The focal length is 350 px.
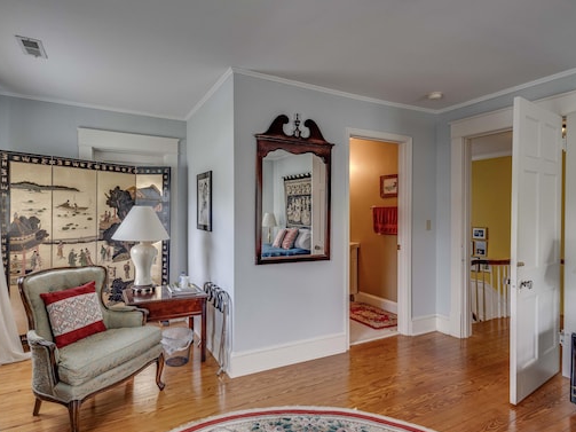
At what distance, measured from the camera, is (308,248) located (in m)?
3.19

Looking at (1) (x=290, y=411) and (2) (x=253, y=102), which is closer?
(1) (x=290, y=411)

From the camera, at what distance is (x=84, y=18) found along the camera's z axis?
2069 millimetres

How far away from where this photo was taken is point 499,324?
14.0 ft

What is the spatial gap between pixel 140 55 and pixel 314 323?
2665 mm

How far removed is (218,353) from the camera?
312 centimetres

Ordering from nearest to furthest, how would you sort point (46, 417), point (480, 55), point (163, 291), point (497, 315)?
point (46, 417) < point (480, 55) < point (163, 291) < point (497, 315)

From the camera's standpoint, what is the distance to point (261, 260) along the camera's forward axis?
293 cm

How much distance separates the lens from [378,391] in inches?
103

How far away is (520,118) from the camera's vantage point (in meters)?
2.40

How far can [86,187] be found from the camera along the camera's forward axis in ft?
11.8

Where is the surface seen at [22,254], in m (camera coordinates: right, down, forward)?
(-2.56, 0.38, 3.25)

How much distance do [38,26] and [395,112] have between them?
317 centimetres

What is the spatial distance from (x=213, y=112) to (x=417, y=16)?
6.35ft

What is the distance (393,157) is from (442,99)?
1.16 metres

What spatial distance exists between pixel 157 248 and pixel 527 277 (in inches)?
142

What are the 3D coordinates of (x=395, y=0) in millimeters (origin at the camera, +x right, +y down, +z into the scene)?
(593, -1190, 1930)

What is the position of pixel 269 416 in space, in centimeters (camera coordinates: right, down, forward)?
(-12, 132, 226)

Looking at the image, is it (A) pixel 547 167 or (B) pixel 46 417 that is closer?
(B) pixel 46 417

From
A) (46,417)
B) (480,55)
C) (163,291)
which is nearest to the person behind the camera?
(46,417)

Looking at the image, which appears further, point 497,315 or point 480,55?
point 497,315

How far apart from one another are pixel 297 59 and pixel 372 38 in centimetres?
58

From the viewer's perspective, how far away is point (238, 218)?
9.38 ft
